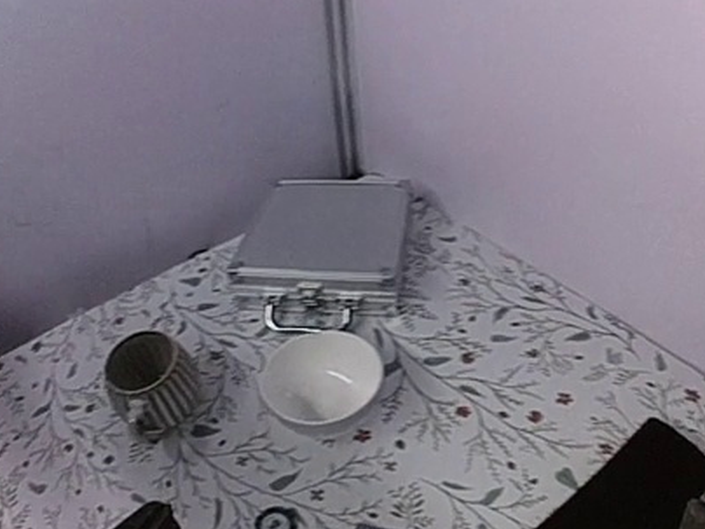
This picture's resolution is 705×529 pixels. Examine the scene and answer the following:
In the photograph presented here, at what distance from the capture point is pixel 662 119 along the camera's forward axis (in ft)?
1.653

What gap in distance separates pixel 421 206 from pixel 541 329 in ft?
0.969

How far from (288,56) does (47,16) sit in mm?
363

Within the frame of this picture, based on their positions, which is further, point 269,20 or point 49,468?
point 269,20

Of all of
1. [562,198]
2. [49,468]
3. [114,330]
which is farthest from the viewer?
[114,330]

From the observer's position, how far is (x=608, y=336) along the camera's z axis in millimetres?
643

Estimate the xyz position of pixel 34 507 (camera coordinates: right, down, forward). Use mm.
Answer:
(-341, 255, 537)

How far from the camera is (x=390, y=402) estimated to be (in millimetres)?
613

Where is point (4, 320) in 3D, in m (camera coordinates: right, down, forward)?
(-0.507, 0.085, 0.766)

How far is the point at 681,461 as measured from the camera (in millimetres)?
485

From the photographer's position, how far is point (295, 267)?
701 millimetres

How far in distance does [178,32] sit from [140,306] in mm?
366

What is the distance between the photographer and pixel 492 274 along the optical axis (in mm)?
750

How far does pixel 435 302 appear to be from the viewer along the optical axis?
0.722 m

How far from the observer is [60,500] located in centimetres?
54.3

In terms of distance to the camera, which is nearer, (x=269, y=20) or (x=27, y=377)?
(x=27, y=377)

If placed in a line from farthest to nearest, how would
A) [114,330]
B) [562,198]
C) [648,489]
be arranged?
[114,330]
[562,198]
[648,489]

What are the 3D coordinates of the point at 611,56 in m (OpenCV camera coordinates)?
(0.252, -0.204, 0.521)

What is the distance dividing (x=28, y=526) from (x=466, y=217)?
67.8 centimetres

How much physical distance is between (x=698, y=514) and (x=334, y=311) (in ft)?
2.087

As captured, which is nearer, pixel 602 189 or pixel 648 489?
pixel 648 489

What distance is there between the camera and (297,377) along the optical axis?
60.1cm

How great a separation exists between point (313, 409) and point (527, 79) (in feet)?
1.403
